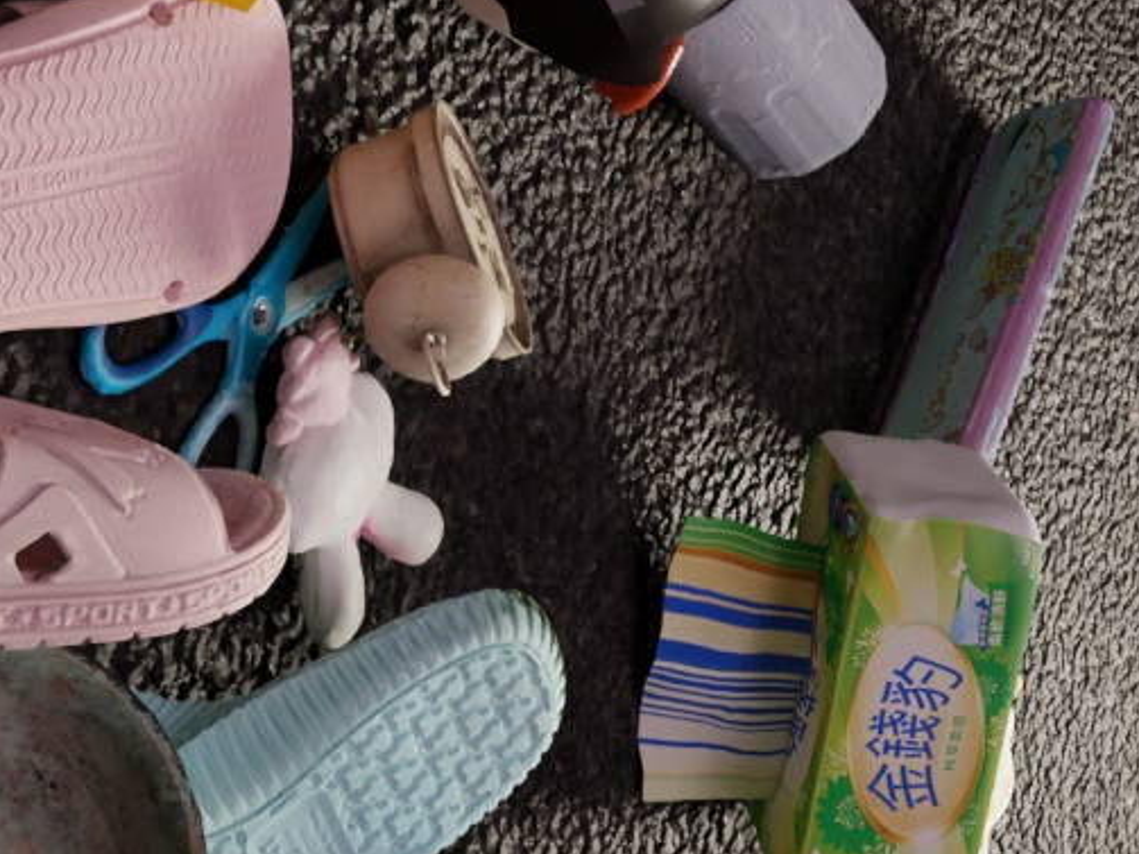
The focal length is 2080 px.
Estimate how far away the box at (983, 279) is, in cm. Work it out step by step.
Edges: (1058, 101), (937, 440)
Real size ≈ 17.6 cm
Size in the image = √((1058 − 937)² + (440 − 101)²) = 360 px
Distance = focal length × real size / size in the image = 2080 × 17.6 / 360 = 101.7 cm
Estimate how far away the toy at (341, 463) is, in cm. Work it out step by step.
Edges: (285, 343), (362, 619)
Real size ≈ 10.1 cm
Size in the image = √((362 − 285)² + (619 − 343)²) = 287 px
Distance = focal length × real size / size in the image = 2080 × 10.1 / 287 = 73.2 cm
